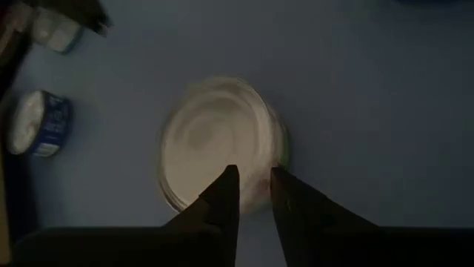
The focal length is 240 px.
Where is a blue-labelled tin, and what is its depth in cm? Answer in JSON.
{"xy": [41, 117], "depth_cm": 27.2}
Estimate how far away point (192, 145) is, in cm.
15.2
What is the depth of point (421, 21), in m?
0.126
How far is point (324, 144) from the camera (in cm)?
13.8
